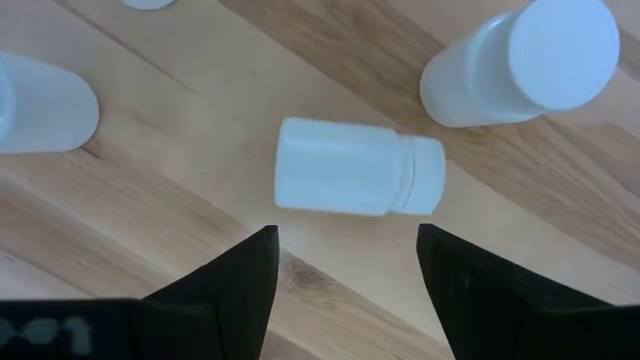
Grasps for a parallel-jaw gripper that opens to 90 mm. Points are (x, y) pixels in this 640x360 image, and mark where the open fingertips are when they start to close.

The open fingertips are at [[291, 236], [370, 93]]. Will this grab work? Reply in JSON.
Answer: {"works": true}

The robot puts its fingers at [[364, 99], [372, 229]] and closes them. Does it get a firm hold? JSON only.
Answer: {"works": true}

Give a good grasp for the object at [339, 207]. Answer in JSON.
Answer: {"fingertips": [[347, 227], [361, 104]]}

